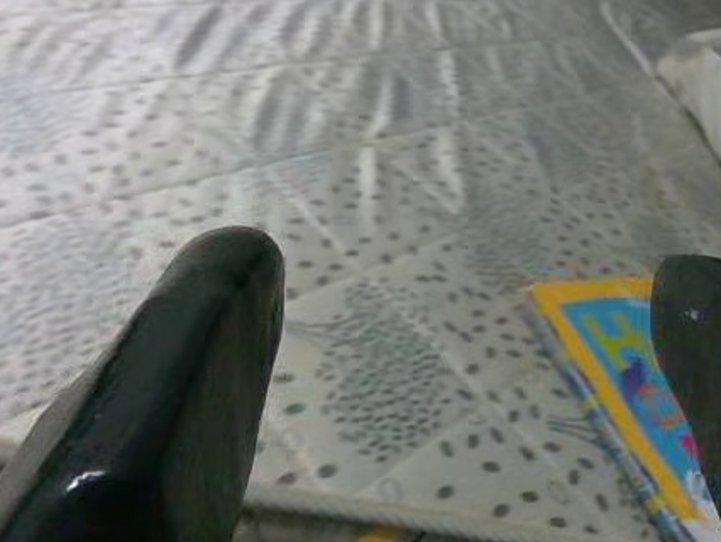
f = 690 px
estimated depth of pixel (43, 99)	432 mm.
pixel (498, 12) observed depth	761 mm.
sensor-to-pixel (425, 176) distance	486 mm.
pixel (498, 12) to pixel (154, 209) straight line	530 mm.
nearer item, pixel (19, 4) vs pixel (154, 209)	Pixel (154, 209).
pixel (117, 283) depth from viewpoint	349 mm.
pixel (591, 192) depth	541 mm.
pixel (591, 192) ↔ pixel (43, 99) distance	402 mm.
